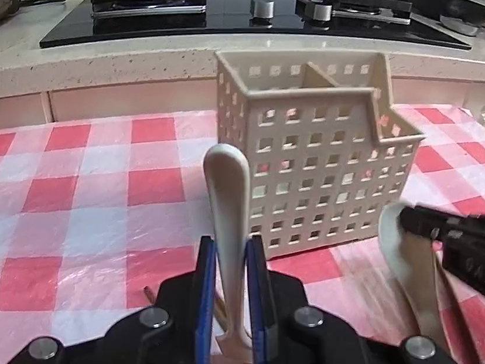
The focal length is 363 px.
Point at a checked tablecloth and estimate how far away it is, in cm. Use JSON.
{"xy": [45, 243], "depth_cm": 28.2}
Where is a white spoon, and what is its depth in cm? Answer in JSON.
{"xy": [225, 184], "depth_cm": 10.3}
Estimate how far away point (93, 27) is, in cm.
51.7
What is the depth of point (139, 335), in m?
0.07
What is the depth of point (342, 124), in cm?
21.9
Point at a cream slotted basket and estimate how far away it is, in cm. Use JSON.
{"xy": [315, 173], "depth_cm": 23.7}
